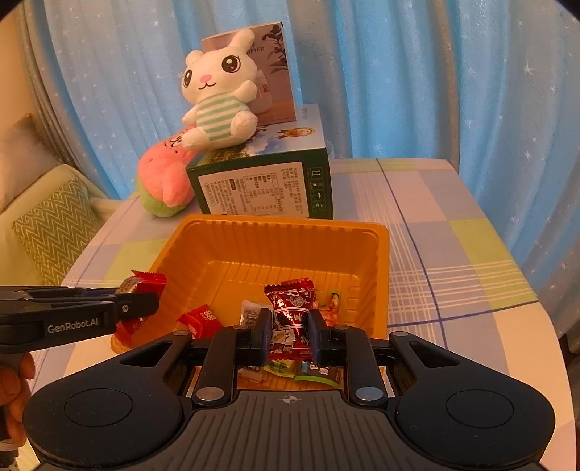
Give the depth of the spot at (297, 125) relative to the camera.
Depth: 0.414 meters.
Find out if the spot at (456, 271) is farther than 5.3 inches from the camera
Yes.
